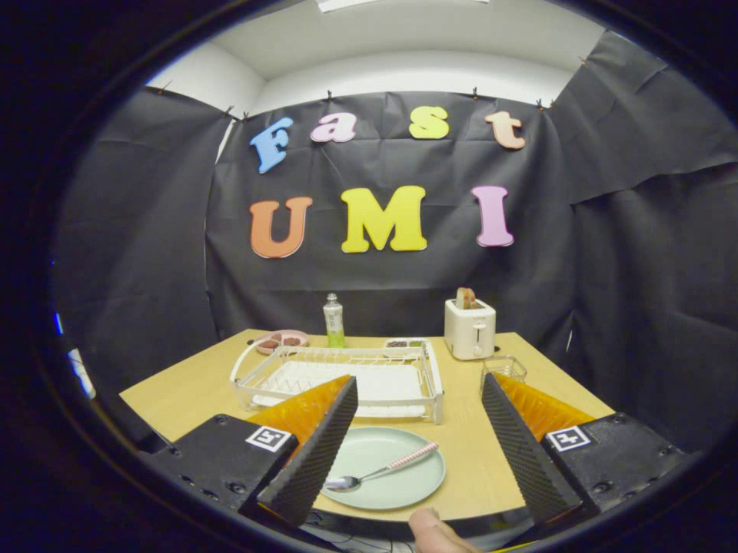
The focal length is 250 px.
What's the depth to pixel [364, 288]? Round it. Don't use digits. ninety-nine centimetres
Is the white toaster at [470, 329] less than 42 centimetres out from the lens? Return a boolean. false
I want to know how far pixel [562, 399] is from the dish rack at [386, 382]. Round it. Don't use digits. forty centimetres
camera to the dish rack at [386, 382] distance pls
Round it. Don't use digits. fifty-three centimetres
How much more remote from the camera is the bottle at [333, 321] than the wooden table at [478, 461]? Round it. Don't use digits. fifty-two centimetres
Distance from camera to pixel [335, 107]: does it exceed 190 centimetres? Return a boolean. false
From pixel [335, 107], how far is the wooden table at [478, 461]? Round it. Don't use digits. one hundred fifty-four centimetres
